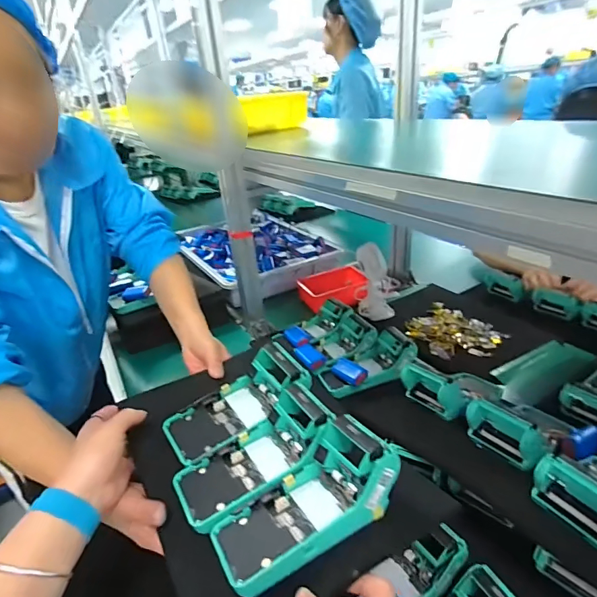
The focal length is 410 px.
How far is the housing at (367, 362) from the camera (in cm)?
74.1
